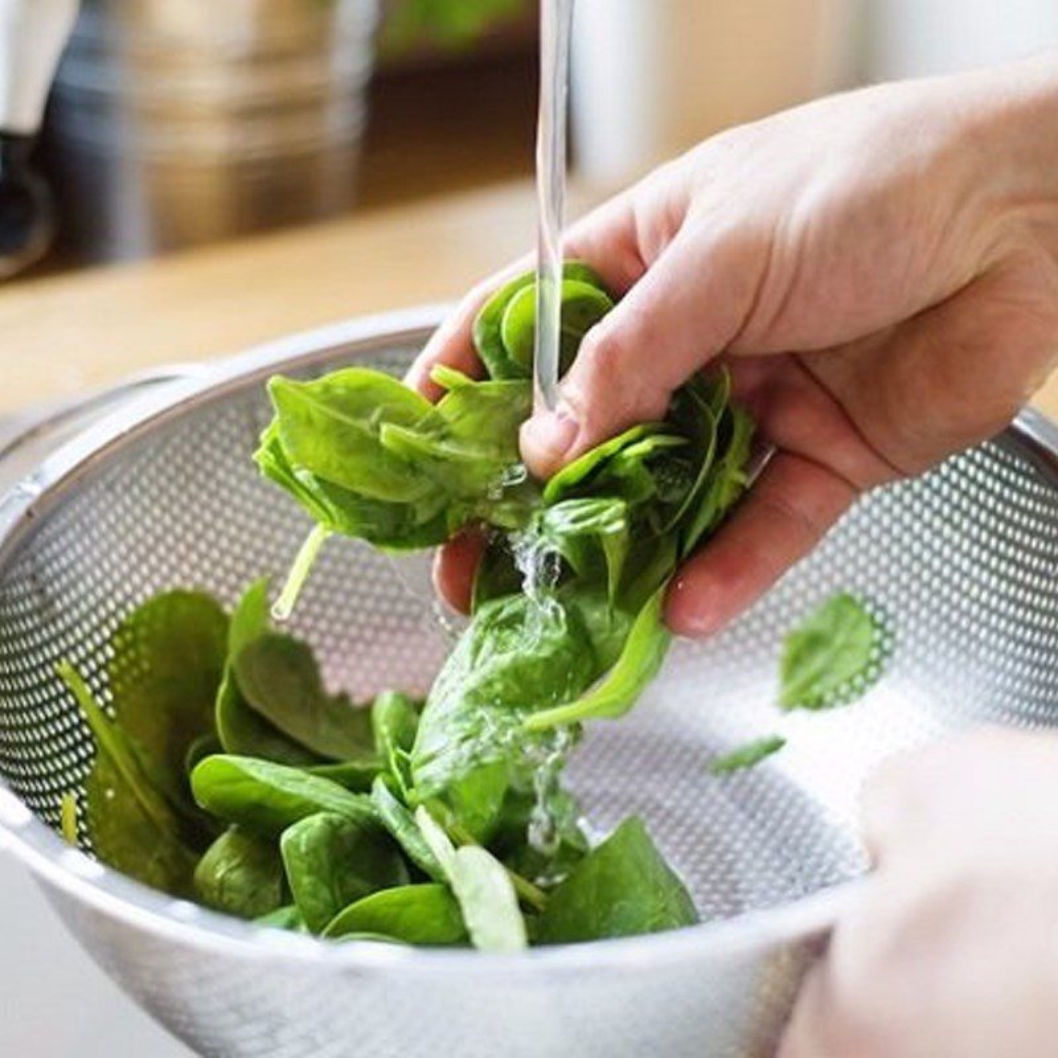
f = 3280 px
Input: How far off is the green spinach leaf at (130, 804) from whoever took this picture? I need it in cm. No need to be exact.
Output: It's about 83 cm away.
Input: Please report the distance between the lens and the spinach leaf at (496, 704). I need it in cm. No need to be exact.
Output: Its depth is about 76 cm.
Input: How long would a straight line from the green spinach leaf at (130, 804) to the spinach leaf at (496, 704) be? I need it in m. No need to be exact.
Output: Best guess: 0.12 m.
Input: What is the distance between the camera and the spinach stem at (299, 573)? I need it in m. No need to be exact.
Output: 0.81 m or so.
